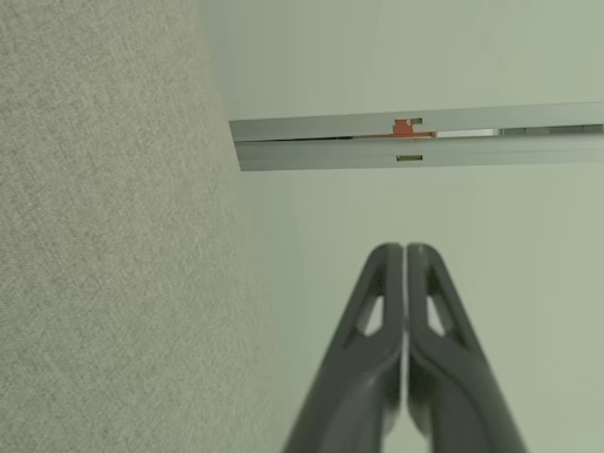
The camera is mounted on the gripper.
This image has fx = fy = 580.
Depth to pixel 313,304, please.
about 91.0 cm
Would you say pixel 107,317 or pixel 165,86 is farther from the camera?
pixel 165,86
What's the distance to pixel 453,115 from the camera position?
about 68.7 cm
Pixel 576,278 is how far from pixel 107,317?
about 69.7 cm
So how far away from us is pixel 92,62 in this picture?
about 25.8 cm
Which of the two, pixel 181,425 or pixel 576,278, is further from the camera?
pixel 576,278
Find the distance between pixel 92,62 and pixel 181,425.
about 19.4 cm
